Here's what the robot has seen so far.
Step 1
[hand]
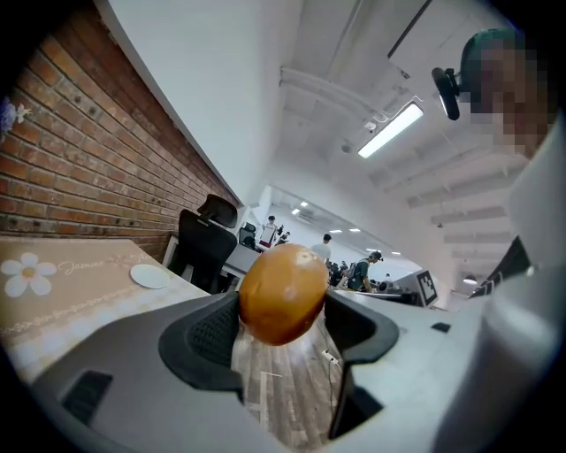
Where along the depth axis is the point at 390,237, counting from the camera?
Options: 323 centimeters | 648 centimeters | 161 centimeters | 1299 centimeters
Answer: 323 centimeters
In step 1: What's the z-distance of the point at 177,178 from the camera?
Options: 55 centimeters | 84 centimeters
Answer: 84 centimeters
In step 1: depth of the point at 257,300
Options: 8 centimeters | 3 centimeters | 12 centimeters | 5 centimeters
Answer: 8 centimeters
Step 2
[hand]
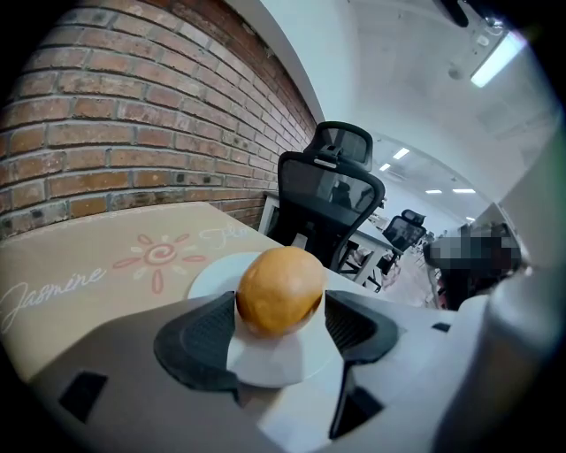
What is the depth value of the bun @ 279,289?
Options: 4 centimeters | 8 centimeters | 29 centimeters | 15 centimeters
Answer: 8 centimeters
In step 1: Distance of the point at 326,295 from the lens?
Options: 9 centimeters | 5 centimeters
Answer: 9 centimeters
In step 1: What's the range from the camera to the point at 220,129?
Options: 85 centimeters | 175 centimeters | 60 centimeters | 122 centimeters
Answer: 85 centimeters
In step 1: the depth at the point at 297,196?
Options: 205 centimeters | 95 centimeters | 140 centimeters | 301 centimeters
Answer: 301 centimeters
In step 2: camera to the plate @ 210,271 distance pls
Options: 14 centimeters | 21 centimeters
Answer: 14 centimeters
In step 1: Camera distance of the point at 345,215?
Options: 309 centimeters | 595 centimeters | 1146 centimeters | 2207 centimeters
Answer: 309 centimeters
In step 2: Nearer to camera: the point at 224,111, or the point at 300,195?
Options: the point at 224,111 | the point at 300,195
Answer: the point at 224,111
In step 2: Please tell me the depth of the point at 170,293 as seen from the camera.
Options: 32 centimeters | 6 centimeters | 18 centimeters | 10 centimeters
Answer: 10 centimeters
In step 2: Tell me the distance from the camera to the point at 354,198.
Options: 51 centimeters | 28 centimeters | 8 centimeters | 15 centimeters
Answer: 51 centimeters
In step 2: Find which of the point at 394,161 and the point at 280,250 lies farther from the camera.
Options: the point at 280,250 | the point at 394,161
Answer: the point at 394,161
